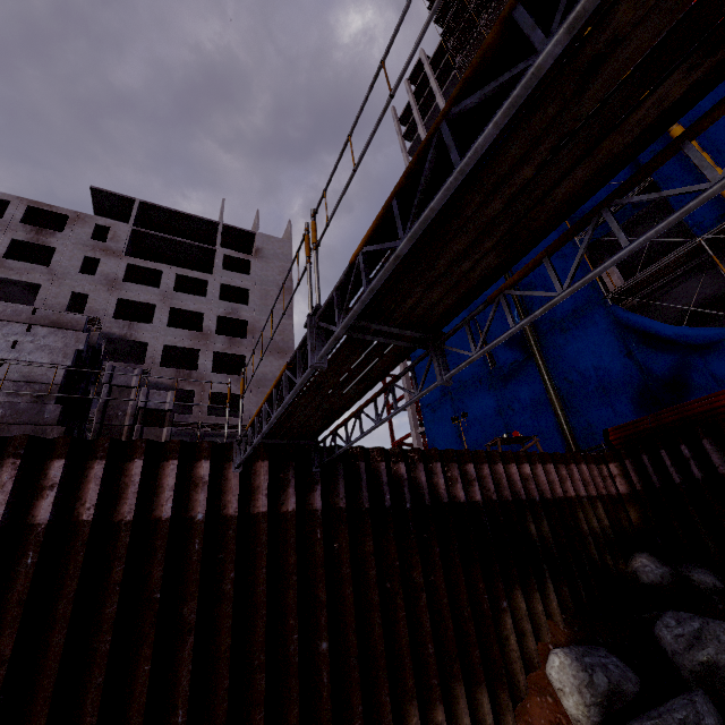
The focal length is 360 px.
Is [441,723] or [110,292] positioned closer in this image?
[441,723]

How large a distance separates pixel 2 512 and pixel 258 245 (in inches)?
1583

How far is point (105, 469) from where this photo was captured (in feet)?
18.2

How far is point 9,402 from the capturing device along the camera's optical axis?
594 cm

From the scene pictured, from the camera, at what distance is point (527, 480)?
9.55 meters

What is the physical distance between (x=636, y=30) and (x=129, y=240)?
138ft

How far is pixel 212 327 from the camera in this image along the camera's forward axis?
33.8 metres

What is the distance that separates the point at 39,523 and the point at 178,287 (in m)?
36.7

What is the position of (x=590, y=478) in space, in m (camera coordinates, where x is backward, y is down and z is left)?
(-10.68, 3.42, -6.72)

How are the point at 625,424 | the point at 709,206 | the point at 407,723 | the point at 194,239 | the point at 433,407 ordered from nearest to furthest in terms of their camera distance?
the point at 407,723, the point at 625,424, the point at 709,206, the point at 433,407, the point at 194,239

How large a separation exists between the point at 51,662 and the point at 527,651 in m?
8.00

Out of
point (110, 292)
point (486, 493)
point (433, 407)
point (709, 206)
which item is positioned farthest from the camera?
point (110, 292)

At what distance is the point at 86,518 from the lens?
5168 mm

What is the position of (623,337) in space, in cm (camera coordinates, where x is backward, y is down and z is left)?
(-1708, -120, -1230)

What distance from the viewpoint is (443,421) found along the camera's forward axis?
2767cm

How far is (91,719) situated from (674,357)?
790 inches

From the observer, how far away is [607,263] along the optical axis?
251cm

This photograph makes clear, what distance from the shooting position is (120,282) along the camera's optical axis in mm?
31891

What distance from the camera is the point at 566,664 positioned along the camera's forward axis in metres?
6.54

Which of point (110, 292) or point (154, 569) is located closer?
point (154, 569)

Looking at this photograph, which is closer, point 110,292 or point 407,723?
point 407,723

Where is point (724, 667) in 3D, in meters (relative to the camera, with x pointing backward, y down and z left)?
(-5.97, 5.03, -5.96)

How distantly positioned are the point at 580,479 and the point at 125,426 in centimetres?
1146
